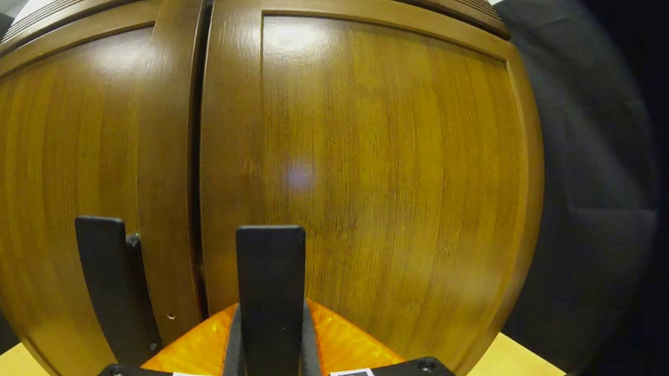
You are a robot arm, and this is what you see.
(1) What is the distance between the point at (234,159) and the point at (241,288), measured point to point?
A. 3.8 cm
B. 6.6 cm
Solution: B.
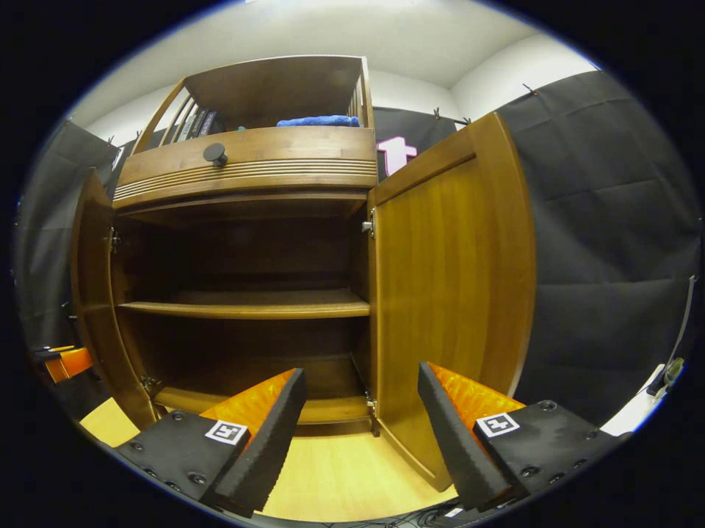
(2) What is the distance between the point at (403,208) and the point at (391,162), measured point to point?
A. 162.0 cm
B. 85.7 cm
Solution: B.
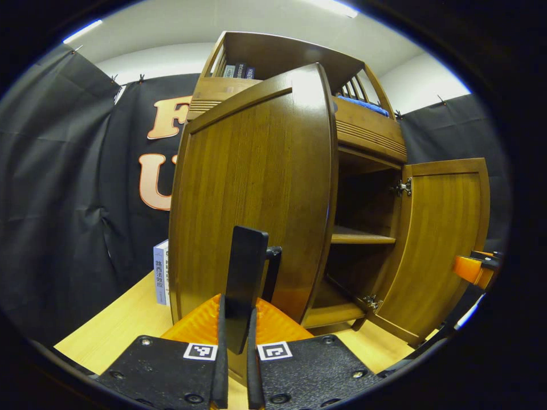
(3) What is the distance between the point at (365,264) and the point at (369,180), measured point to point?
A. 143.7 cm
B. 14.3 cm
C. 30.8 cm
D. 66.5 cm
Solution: C.
